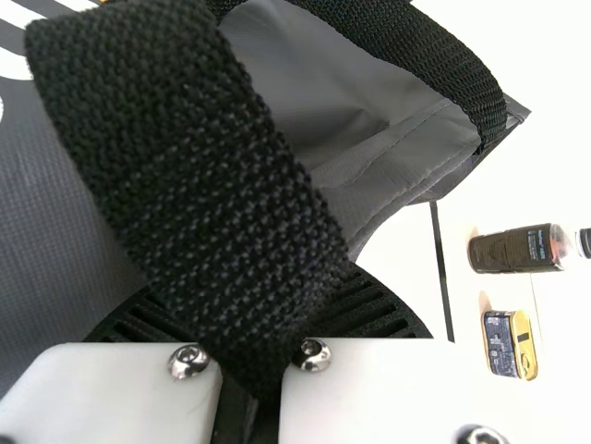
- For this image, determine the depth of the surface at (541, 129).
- 67.2 centimeters
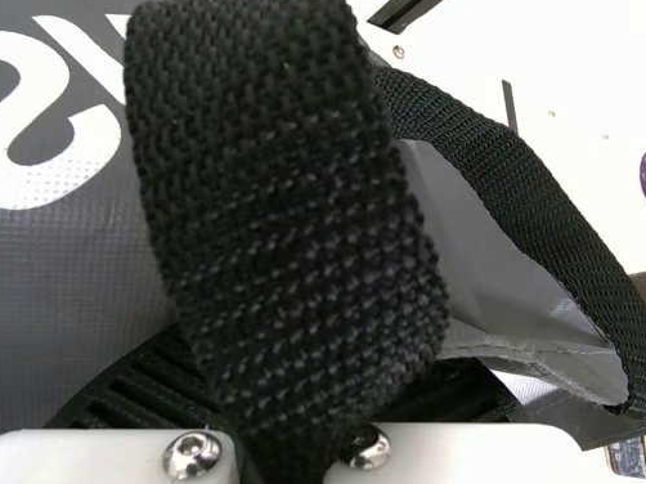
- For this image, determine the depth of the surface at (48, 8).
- 28.7 centimeters
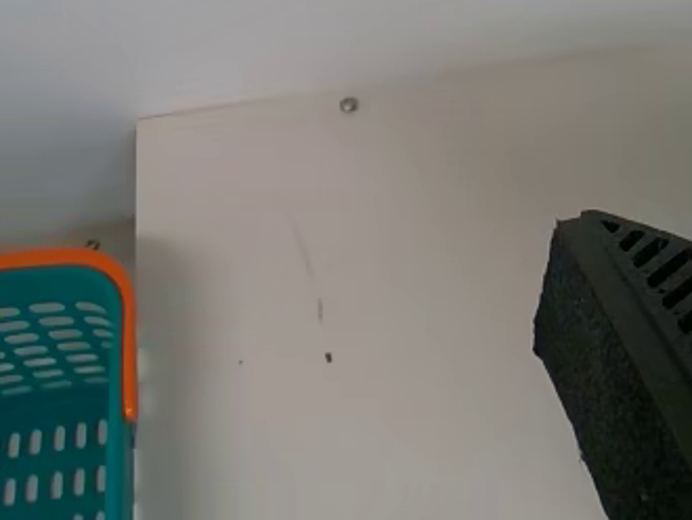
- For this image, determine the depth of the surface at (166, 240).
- 59.1 centimeters
